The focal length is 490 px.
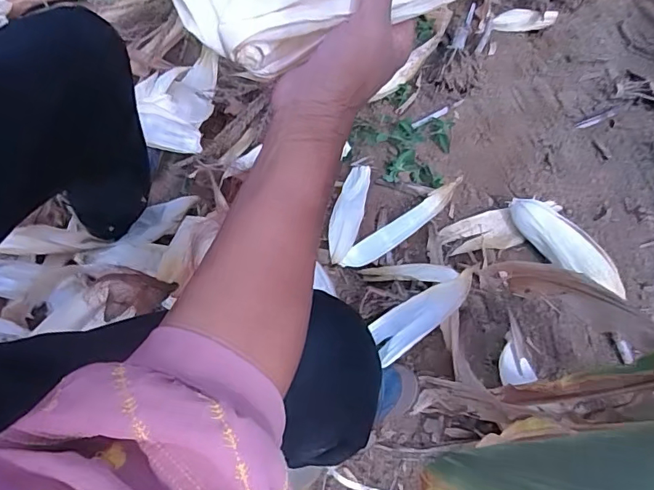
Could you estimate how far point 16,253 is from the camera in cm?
74.4

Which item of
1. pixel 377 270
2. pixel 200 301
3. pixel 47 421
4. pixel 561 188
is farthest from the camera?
pixel 561 188

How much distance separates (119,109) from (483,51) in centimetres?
81.4

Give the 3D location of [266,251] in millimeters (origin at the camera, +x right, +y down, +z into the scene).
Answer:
(-32, 3, 258)

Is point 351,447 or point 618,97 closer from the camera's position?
point 351,447

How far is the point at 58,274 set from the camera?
74.3cm

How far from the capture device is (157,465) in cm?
20.2

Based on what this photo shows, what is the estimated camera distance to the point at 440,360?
2.369 ft

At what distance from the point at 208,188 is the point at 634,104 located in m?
0.889

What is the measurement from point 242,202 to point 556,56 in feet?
3.488

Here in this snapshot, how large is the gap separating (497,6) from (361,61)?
1092 millimetres

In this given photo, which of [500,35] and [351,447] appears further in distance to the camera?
[500,35]

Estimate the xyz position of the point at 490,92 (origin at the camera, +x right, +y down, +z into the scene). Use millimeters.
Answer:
(329, -307, 985)

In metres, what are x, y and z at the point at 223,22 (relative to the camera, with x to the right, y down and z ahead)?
(-0.060, -0.130, 0.285)

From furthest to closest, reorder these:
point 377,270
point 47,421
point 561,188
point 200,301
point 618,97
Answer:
point 618,97, point 561,188, point 377,270, point 200,301, point 47,421

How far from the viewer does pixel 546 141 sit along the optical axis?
3.068ft

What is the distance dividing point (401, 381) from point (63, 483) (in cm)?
53.2

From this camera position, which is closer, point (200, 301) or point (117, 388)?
point (117, 388)

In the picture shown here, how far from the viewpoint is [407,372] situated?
0.676 metres

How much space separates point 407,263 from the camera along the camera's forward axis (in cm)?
80.6

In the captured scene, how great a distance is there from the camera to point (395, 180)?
0.885 m

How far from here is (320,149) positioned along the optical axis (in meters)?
0.275

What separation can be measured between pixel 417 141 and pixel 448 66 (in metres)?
0.204
